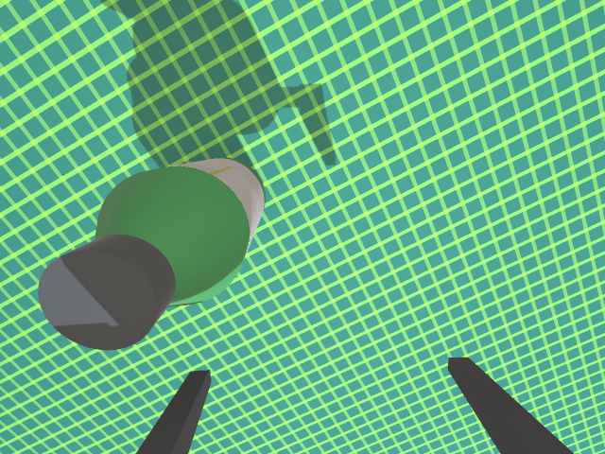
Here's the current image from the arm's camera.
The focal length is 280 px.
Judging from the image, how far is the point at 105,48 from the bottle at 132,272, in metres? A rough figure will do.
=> My estimate is 0.20 metres.
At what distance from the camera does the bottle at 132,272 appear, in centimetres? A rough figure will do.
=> 7 centimetres from the camera.
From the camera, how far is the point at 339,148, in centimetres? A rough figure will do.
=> 22 centimetres, roughly.
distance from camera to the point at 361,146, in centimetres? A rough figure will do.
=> Somewhere near 22 centimetres.
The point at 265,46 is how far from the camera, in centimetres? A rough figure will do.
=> About 20 centimetres.
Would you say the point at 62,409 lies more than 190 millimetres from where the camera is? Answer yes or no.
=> yes
